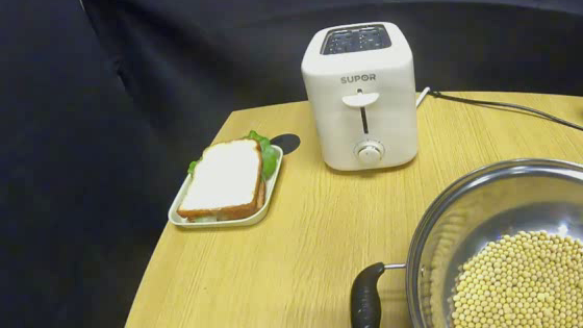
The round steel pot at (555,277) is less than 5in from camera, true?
No.
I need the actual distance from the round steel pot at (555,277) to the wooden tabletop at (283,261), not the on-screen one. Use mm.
264mm.
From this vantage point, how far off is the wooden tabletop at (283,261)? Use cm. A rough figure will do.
32cm.
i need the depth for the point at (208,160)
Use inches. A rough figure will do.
18in.
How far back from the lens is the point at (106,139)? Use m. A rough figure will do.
0.66m.
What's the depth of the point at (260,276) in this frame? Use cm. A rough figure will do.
32cm.
